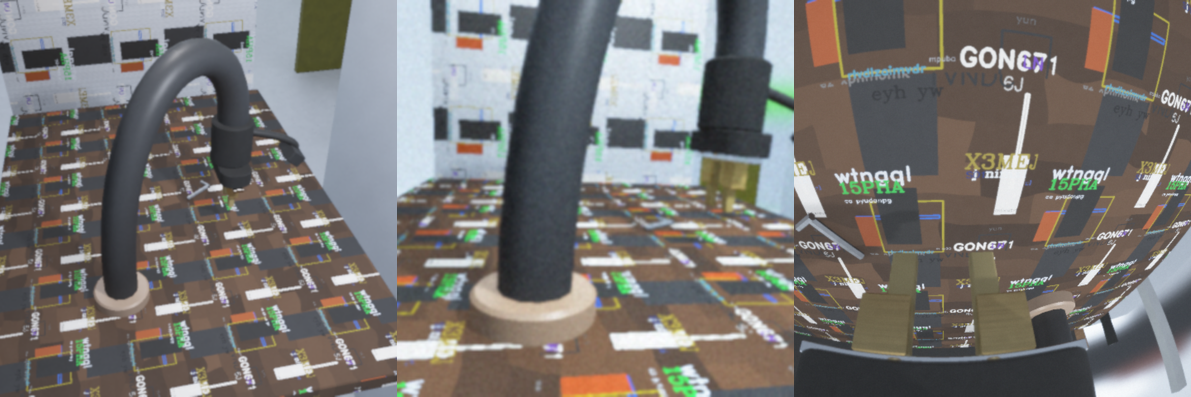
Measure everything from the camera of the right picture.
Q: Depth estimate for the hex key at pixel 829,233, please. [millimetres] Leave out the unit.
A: 156
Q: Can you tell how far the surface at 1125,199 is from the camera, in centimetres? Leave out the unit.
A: 20.3
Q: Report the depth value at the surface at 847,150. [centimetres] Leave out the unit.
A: 12.1
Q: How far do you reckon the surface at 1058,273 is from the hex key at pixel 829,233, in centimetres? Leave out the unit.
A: 25.0
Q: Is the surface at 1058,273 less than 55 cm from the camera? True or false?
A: True
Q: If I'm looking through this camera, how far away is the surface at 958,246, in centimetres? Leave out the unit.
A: 20.0
